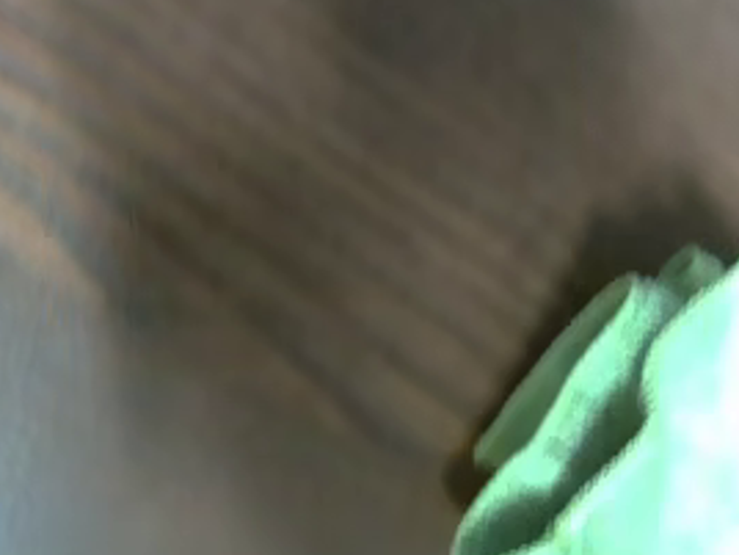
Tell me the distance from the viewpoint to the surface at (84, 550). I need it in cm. 21.5
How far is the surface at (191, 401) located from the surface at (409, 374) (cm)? 5.9
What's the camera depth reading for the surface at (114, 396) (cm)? 21.9
